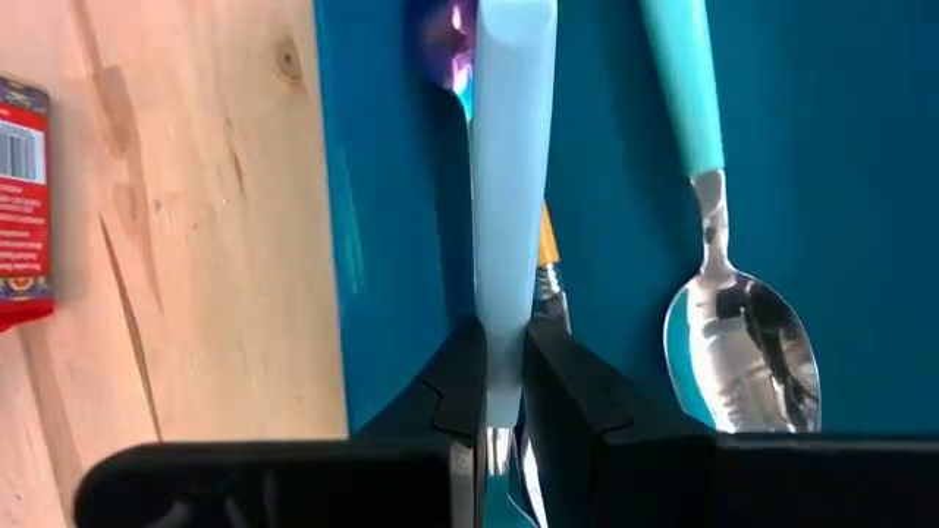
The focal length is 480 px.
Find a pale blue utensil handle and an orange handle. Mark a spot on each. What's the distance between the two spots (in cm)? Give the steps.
Pale blue utensil handle: at (690, 81), depth ≈ 13.6 cm
Orange handle: at (552, 258), depth ≈ 14.6 cm
Offset across the image ≈ 6.3 cm
Depth offset = 14.6 - 13.6 = 1.0 cm
Total distance = √(offset across the image² + depth offset²) = √(6.3² + 1.0²) = 6.4 cm
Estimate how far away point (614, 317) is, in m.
0.149
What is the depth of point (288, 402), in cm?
16.1
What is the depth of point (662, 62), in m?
0.139
